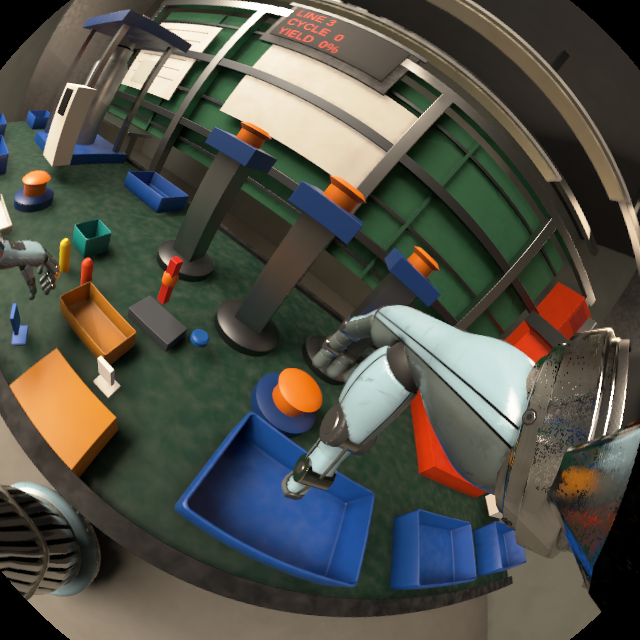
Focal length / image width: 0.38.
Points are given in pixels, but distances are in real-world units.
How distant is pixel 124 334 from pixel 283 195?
5.350 ft

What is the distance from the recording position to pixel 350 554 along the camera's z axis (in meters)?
0.362

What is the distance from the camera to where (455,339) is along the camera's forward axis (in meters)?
0.075

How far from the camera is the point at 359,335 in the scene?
0.615 ft

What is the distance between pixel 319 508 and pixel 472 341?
62.7 cm

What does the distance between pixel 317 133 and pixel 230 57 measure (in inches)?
49.57

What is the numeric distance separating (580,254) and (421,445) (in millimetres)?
5145

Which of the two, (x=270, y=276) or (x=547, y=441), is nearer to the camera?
(x=547, y=441)

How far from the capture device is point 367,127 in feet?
4.274

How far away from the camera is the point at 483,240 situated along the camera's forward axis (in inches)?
58.49

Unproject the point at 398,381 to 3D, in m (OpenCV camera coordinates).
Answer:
(0.034, 0.027, 0.100)

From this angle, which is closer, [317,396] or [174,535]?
[174,535]

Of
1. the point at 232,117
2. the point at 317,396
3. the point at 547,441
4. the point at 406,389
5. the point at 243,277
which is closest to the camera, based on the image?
the point at 547,441

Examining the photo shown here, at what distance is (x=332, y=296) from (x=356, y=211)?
233.0 cm

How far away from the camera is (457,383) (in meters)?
0.061

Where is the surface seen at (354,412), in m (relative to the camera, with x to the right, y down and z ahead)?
(0.016, 0.042, 0.106)

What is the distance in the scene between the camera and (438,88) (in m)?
1.033

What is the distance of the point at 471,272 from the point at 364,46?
1998 mm

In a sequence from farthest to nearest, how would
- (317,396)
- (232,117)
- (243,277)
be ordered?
(232,117) → (243,277) → (317,396)

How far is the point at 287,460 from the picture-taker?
51.6cm

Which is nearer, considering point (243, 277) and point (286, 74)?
point (243, 277)

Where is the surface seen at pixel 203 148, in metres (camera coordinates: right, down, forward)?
(-1.024, -1.508, 1.610)

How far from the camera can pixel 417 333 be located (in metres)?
0.097
